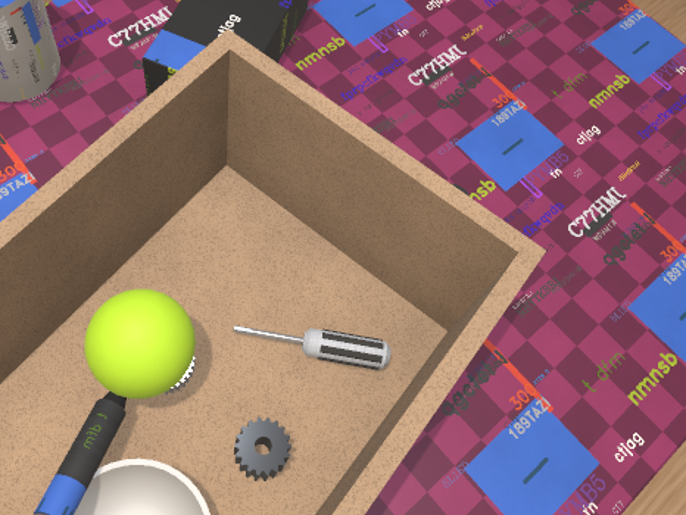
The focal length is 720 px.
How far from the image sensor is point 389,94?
0.53 m

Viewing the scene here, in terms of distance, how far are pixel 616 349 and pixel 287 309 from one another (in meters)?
0.21

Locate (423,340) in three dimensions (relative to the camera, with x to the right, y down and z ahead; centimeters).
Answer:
(4.9, 5.1, 44.8)

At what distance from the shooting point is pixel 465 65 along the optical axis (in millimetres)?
549

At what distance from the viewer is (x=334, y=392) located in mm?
425

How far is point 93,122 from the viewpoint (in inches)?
18.78

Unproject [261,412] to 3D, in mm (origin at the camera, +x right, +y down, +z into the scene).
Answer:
(-47, 89, 413)

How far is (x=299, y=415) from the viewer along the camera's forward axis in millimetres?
416

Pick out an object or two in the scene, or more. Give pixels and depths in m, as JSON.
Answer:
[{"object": "marker", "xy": [75, 471], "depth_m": 0.345}, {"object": "screwdriver", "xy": [334, 346], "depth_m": 0.419}, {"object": "ball", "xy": [140, 343], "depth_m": 0.346}]

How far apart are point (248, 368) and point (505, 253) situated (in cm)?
16.5

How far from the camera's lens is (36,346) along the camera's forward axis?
0.40 m

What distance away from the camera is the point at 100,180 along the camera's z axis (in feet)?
1.13

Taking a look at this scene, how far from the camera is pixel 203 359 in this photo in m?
0.42
